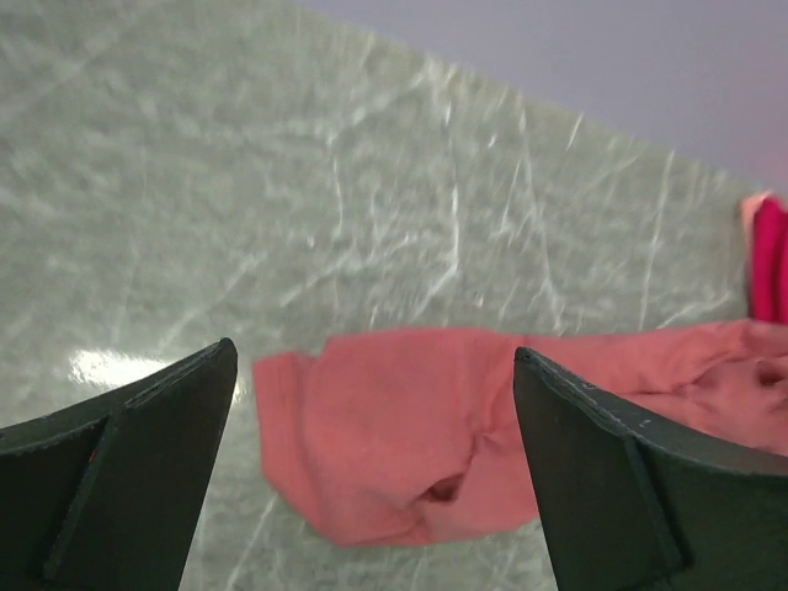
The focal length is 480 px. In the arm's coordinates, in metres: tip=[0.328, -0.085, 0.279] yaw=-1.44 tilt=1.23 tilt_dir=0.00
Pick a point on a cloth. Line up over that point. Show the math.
Cloth: at (392, 443)
Where the gripper would land: (269, 420)
Error right in the image ≈ 0.090 m
Error up in the image ≈ -0.017 m
Image right, in the arm's axes = (cos(yaw), sin(yaw)) = (cos(-1.44), sin(-1.44)) = (0.130, -0.991)
Image up, in the arm's axes = (-sin(yaw), cos(yaw)) = (0.991, 0.130)
Move = error right × image right + error up × image up = 0.090 × (0.130, -0.991) + (-0.017) × (0.991, 0.130) = (-0.005, -0.091) m
New position = tip + move = (0.328, -0.085) + (-0.005, -0.091) = (0.323, -0.176) m
Length of the move = √((-0.005)² + (-0.091)²) = 0.091 m
Lined up before moving (within 0.02 m)? 0.091 ≥ 0.02, so no
